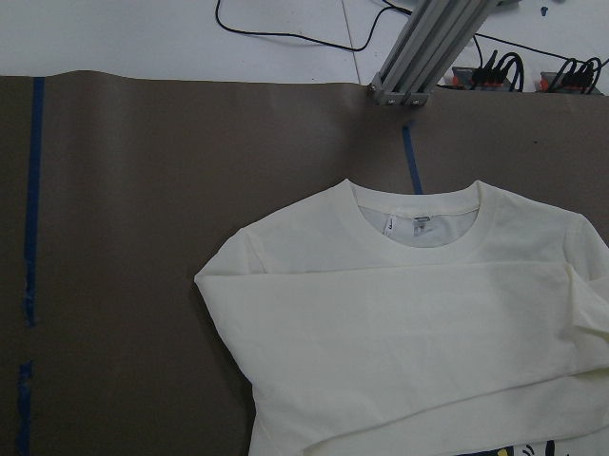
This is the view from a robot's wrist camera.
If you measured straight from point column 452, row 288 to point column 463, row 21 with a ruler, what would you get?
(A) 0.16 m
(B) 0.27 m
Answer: (B) 0.27 m
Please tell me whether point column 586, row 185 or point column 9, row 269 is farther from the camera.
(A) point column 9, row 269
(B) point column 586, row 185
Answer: (B) point column 586, row 185
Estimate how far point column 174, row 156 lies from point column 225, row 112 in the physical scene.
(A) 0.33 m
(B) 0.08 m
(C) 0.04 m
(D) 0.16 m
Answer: (B) 0.08 m
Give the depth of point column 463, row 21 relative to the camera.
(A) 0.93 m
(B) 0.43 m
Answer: (B) 0.43 m
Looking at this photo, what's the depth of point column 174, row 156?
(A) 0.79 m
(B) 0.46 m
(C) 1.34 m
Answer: (B) 0.46 m
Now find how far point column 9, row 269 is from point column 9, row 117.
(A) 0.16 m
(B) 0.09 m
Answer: (A) 0.16 m
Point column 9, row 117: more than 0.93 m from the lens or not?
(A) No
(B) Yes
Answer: (A) No
